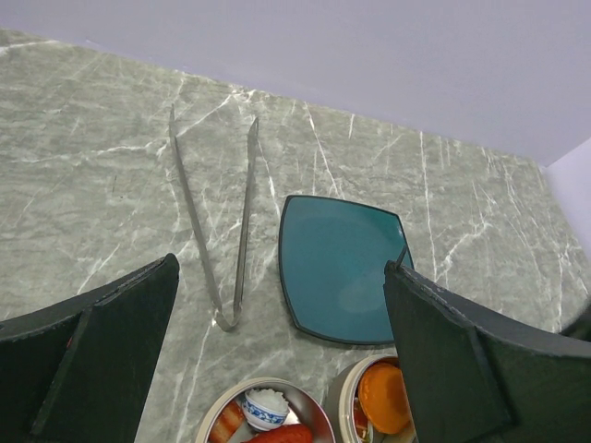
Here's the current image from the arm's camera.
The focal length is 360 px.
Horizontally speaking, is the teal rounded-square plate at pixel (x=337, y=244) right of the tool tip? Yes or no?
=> Yes
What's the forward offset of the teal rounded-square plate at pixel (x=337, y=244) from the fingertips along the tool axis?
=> Around 0.187 metres
